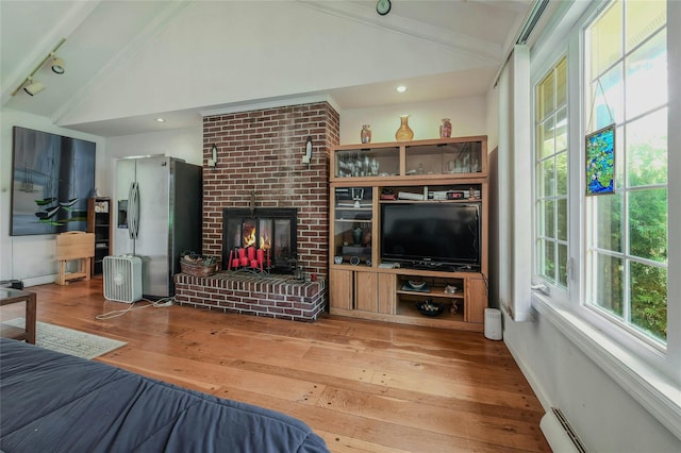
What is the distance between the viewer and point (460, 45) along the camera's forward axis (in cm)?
264

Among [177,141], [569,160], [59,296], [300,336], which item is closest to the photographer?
[569,160]

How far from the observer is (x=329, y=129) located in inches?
134

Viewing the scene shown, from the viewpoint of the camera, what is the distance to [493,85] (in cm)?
288

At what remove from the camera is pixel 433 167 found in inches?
119

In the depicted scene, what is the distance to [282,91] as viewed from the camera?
3230mm

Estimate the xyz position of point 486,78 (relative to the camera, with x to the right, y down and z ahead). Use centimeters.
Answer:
(153, -155, 287)

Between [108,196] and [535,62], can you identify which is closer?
[535,62]

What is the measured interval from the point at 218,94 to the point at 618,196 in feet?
12.9

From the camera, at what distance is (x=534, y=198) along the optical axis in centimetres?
206

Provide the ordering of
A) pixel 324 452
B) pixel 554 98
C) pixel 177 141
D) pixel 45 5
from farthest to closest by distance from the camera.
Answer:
1. pixel 177 141
2. pixel 45 5
3. pixel 554 98
4. pixel 324 452

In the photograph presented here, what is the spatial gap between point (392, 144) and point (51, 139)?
18.2 feet

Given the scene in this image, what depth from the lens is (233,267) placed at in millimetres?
3666

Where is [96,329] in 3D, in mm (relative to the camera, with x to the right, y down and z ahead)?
(-2432, 1022, 2727)

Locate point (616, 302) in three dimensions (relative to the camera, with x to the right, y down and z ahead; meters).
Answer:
(1.27, 0.35, 1.26)

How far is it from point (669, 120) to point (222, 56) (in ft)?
13.3

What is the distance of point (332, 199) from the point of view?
10.6ft

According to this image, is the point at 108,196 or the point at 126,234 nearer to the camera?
the point at 126,234

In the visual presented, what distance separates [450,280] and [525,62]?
7.13 ft

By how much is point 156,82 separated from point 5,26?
1.50m

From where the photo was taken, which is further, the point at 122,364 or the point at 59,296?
the point at 59,296

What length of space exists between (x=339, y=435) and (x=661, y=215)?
1.70 m

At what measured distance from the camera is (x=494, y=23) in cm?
238
